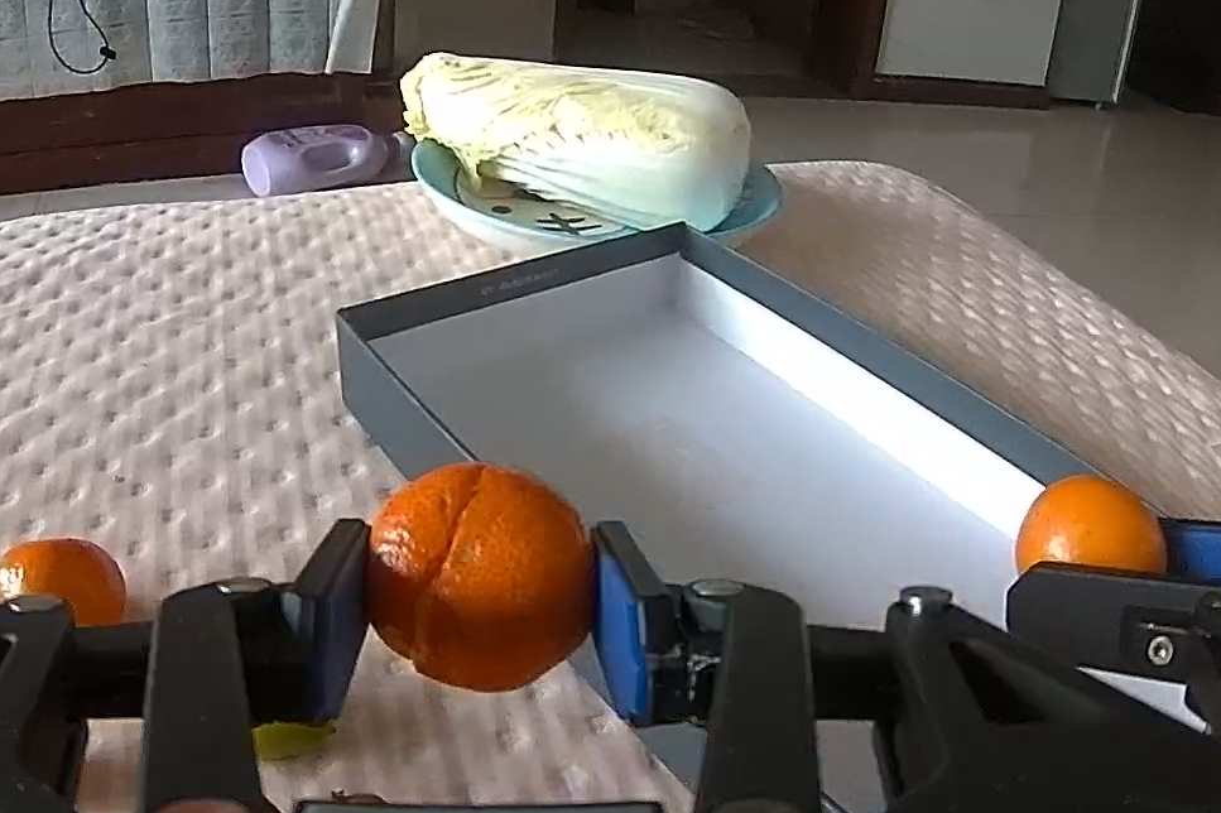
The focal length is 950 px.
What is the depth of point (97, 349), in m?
0.394
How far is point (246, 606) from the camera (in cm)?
10.9
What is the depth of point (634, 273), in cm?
41.9
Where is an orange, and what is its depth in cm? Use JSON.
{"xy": [480, 571], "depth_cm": 13.3}
